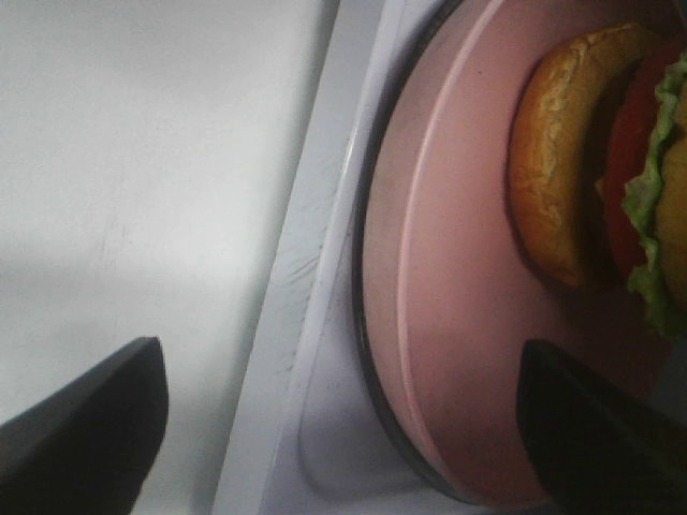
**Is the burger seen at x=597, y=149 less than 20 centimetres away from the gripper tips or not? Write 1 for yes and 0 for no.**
1

